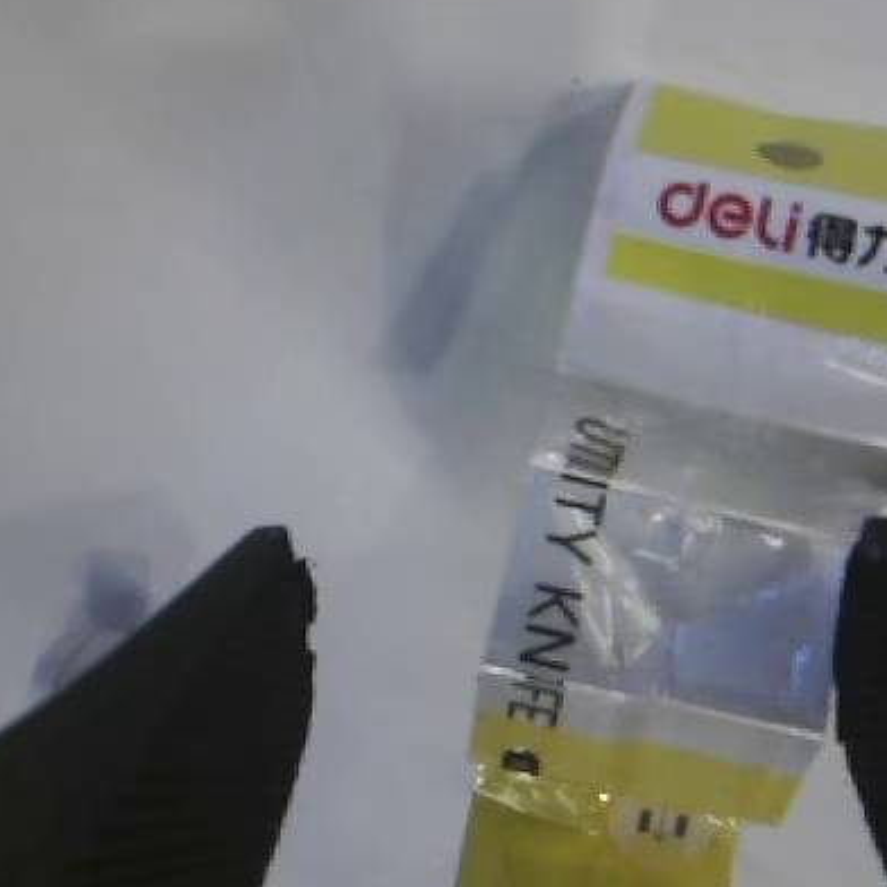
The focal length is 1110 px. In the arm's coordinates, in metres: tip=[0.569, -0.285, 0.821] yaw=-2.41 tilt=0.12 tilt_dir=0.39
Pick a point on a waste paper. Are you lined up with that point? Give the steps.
Waste paper: pixel (718, 478)
Where the gripper would land: (566, 543)
Gap right in the image: about 0.016 m
Gap up in the image: about 0.009 m
Image right, in the arm's axes = (cos(yaw), sin(yaw)) = (cos(-2.41), sin(-2.41)) = (-0.744, -0.668)
Image up, in the arm's axes = (-sin(yaw), cos(yaw)) = (0.668, -0.744)
Move = gap right * image right + gap up * image up = 0.016 * (-0.744, -0.668) + 0.009 * (0.668, -0.744) = (-0.006, -0.017) m
Target = tip + move = (0.569, -0.285) + (-0.006, -0.017) = (0.563, -0.302) m
Distance to move = sqrt((-0.006)^2 + (-0.017)^2) = 0.018 m
Lined up (within 0.02 m)? 0.018 < 0.02, so yes
